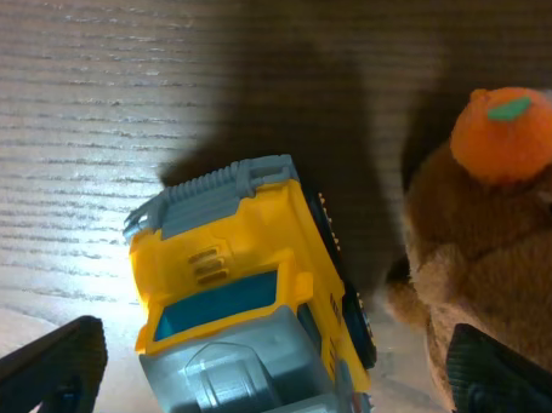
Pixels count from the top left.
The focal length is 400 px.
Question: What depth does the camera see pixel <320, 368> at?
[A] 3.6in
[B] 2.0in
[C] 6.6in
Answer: A

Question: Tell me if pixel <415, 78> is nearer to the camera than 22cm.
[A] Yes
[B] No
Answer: A

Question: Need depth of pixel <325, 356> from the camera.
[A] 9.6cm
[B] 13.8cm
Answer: A

